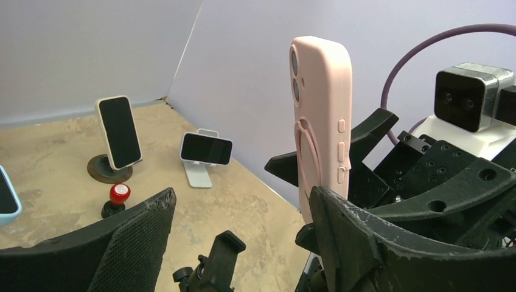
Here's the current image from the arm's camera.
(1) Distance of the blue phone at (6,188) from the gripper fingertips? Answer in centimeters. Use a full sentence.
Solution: The distance from the fingertips to the blue phone at (6,188) is 21.4 centimeters.
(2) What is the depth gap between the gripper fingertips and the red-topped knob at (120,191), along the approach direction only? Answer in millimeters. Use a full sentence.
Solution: Looking down the gripper's axis, the fingertips are behind the red-topped knob at (120,191) by 188 millimeters.
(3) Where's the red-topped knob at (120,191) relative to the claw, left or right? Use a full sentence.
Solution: With respect to the fingers, the red-topped knob at (120,191) is located on the left.
